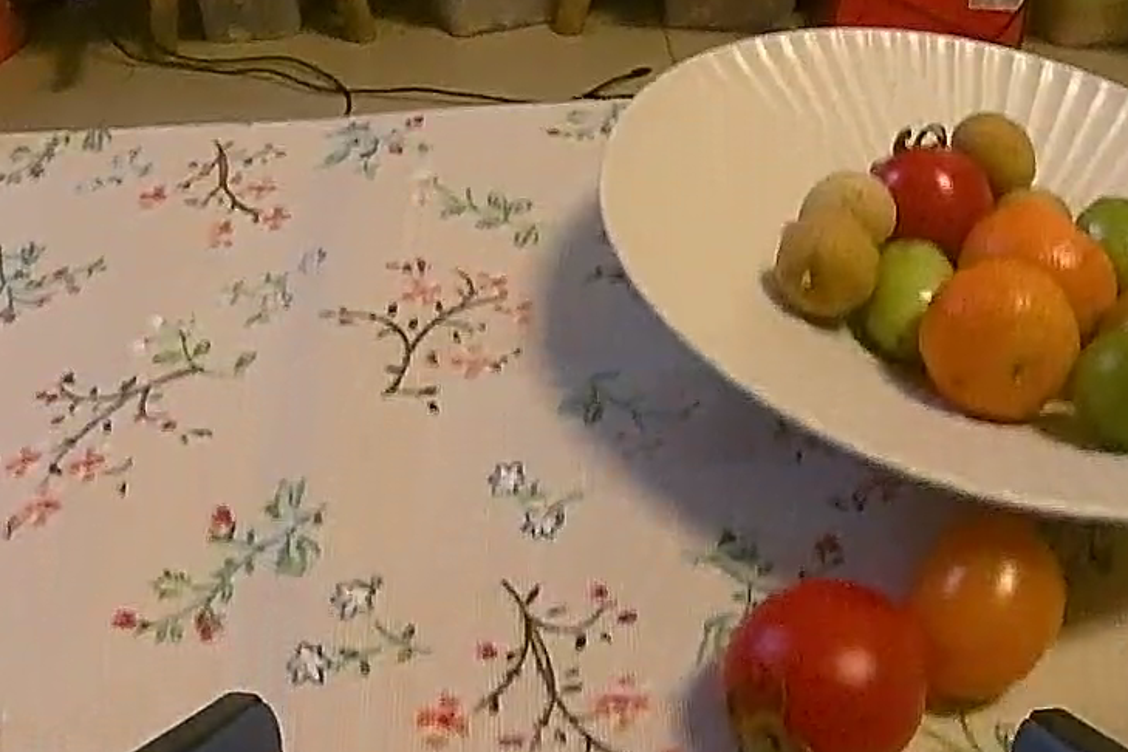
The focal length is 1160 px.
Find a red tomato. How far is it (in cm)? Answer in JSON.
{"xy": [822, 670], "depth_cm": 19.5}
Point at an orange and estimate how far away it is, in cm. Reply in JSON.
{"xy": [1003, 321], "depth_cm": 24.3}
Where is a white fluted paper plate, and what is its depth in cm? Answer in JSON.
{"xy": [710, 160], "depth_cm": 30.5}
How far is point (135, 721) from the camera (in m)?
0.21
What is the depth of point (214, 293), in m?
0.31
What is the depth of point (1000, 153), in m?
0.31
